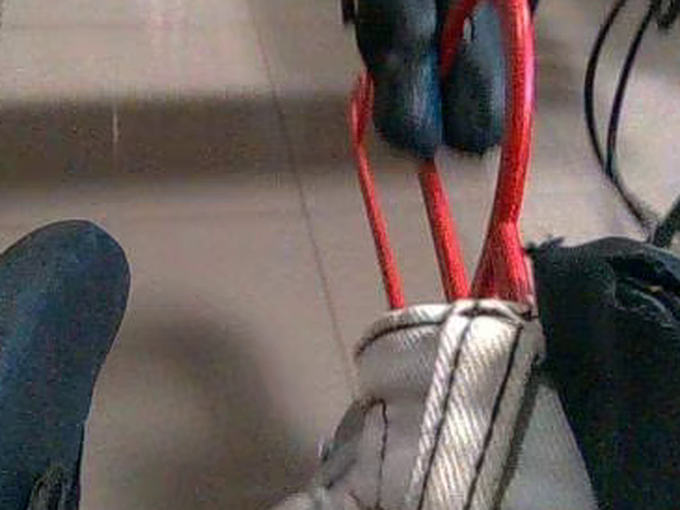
As far as I can tell, the spot at pixel (576, 432) is ten centimetres from the camera.
When the spot at pixel (638, 233) and the spot at pixel (51, 241) are compared by camera distance, the farther is the spot at pixel (638, 233).
The spot at pixel (17, 475) is at a depth of six centimetres.
For the spot at pixel (403, 51) versus the spot at pixel (613, 490), closer to the camera is the spot at pixel (613, 490).
The spot at pixel (556, 341) lies at roughly ten centimetres from the camera.
